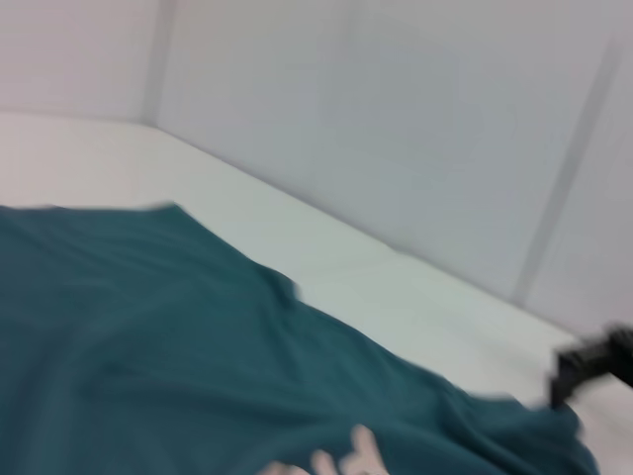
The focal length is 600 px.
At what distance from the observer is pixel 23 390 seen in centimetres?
36.9

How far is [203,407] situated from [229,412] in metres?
0.018

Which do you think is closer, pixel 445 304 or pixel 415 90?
pixel 445 304

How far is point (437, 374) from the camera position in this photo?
539 millimetres

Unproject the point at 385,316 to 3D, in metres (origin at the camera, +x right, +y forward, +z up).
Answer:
(0.083, 0.668, -0.083)

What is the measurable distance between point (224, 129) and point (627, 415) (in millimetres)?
799

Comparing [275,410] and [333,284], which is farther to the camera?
[333,284]

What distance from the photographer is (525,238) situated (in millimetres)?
843

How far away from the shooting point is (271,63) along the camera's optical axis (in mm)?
1051

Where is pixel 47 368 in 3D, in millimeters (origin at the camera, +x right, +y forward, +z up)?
(-171, 396, -83)

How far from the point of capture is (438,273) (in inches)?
34.91

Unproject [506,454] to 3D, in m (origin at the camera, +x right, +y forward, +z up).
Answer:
(0.143, 0.442, -0.155)

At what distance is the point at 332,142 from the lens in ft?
3.279

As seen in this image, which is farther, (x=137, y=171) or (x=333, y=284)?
(x=137, y=171)

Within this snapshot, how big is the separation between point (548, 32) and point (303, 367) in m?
0.583

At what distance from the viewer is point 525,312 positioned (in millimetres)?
845

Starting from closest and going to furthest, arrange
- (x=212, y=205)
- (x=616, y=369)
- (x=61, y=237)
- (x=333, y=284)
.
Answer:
(x=616, y=369) → (x=61, y=237) → (x=333, y=284) → (x=212, y=205)

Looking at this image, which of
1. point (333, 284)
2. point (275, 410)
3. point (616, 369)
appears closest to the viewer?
point (275, 410)

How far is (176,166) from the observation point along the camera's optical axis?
0.988 metres

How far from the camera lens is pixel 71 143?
0.919m

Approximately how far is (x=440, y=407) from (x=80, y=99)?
2.827 feet

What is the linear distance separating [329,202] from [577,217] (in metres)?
0.384

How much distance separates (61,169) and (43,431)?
1.710 feet
